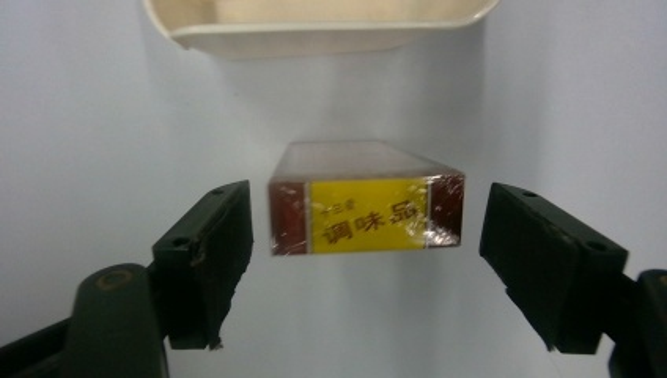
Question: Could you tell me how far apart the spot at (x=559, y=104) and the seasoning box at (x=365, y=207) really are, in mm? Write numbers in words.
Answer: One hundred ninety-six millimetres

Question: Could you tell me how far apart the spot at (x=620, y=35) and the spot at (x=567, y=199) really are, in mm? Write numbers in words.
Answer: One hundred ten millimetres

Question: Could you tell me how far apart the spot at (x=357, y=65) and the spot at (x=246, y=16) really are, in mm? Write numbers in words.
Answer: Seventy-one millimetres

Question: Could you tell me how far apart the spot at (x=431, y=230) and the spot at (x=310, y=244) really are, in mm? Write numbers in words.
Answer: Thirty-seven millimetres

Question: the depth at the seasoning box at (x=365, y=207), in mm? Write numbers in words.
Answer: One hundred two millimetres

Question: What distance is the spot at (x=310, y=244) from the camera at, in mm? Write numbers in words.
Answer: One hundred three millimetres

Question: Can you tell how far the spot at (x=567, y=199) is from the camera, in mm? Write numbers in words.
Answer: Two hundred thirty-nine millimetres

